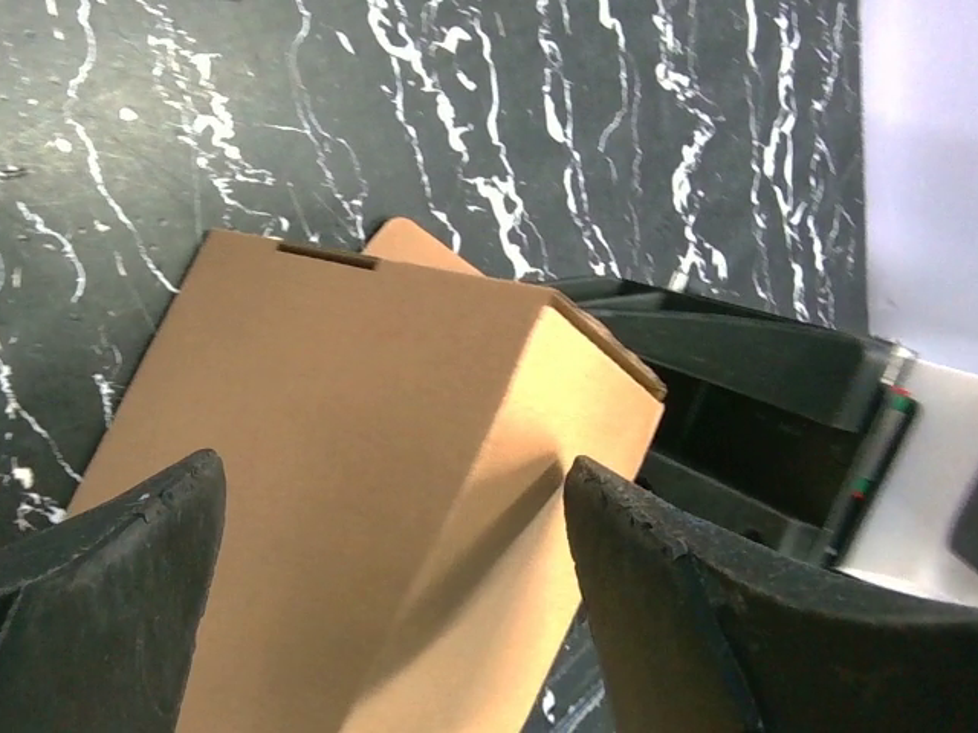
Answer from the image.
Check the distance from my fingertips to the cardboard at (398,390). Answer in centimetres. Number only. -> 1.8
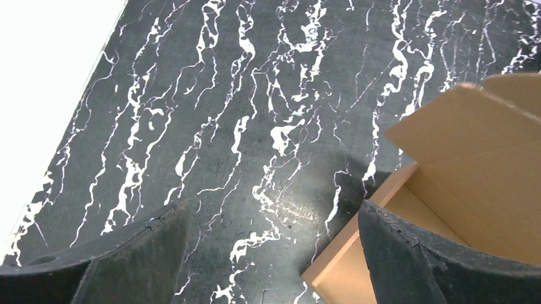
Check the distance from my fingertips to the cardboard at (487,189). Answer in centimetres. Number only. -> 21.0
